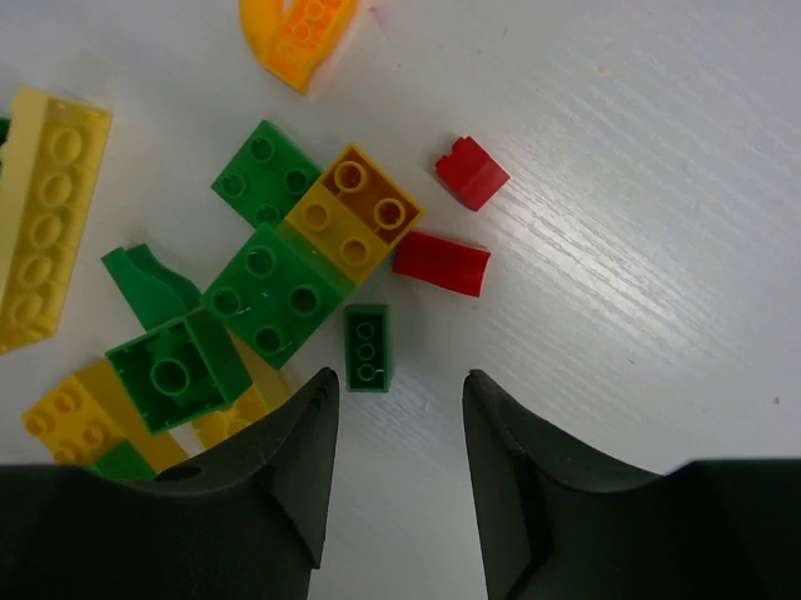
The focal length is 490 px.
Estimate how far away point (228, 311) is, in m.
0.140
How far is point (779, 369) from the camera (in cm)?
17.7
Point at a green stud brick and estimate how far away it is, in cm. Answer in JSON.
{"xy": [268, 175], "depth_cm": 17.0}
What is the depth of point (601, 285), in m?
0.177
